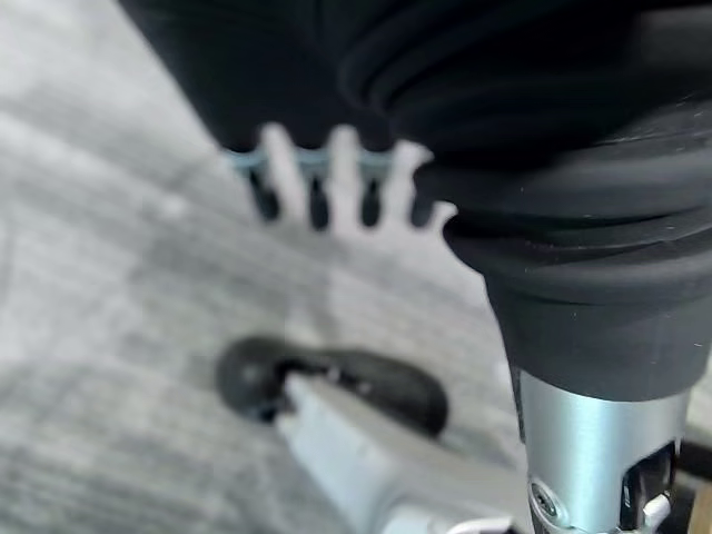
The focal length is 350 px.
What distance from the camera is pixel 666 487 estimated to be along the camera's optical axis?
0.087 meters

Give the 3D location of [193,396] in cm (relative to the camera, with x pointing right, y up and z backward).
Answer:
(-17.0, -10.9, -34.7)

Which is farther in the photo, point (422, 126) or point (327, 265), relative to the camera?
point (327, 265)

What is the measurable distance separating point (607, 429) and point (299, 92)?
0.374ft

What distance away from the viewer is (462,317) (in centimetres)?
44.2

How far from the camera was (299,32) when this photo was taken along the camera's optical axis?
0.234 feet

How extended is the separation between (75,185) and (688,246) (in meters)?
0.444

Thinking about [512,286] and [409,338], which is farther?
[409,338]

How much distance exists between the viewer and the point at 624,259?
2.50 inches

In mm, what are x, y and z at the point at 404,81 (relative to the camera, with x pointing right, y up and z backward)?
(8, 38, -65)

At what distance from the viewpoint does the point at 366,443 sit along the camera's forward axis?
0.209 m

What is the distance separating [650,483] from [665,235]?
6.7 centimetres

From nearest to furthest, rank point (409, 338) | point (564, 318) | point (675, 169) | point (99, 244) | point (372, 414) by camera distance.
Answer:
point (675, 169)
point (564, 318)
point (372, 414)
point (99, 244)
point (409, 338)

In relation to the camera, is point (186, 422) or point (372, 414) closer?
point (372, 414)

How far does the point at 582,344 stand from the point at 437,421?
0.378 m

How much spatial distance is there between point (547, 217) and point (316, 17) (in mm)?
56

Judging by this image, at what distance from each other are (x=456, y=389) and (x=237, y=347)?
265 mm

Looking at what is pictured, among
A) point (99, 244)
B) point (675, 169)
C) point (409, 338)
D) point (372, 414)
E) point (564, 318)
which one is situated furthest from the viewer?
point (409, 338)

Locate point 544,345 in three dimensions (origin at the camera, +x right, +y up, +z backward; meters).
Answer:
(0.042, -0.014, -0.082)

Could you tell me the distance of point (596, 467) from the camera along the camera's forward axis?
89 millimetres

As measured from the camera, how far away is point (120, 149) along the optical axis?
354 millimetres

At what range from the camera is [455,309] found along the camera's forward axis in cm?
44.0

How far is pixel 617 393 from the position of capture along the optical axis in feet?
0.258
